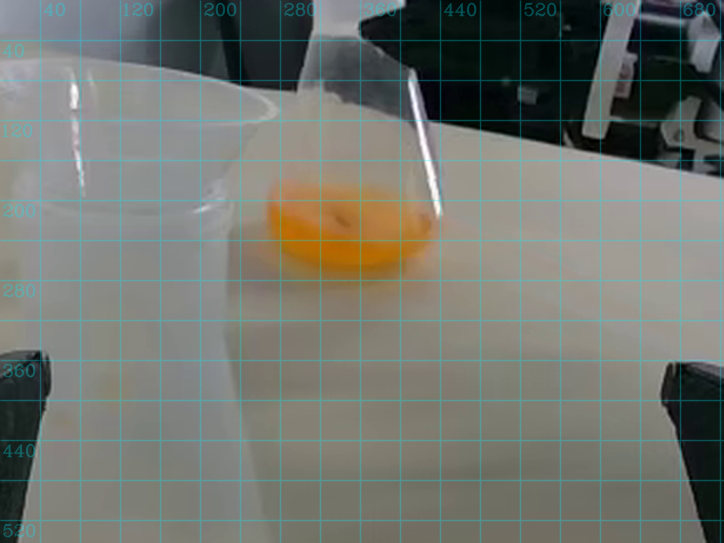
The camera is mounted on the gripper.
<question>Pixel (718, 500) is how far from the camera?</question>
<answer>around 0.092 m</answer>
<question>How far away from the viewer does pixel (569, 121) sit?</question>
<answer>around 0.377 m</answer>
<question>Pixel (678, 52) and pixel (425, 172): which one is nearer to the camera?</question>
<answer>pixel (678, 52)</answer>
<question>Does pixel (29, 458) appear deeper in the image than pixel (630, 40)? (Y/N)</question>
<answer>N</answer>
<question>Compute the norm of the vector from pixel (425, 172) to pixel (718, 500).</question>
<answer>around 0.370 m</answer>
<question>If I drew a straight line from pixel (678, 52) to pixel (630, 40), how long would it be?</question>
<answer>around 0.020 m</answer>
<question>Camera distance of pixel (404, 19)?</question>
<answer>around 0.389 m</answer>
